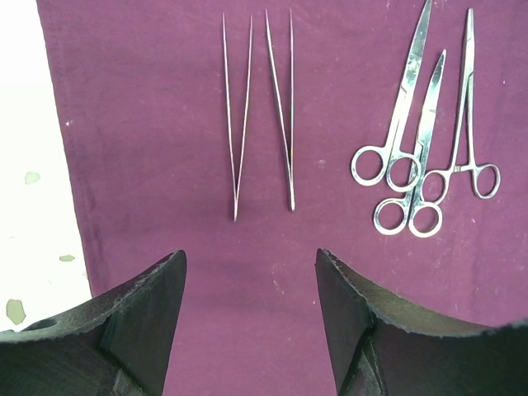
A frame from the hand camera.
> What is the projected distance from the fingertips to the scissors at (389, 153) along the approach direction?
102 millimeters
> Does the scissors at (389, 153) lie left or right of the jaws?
Right
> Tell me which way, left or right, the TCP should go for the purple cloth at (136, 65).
Left
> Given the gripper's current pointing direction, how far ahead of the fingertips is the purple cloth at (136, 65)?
110 millimeters
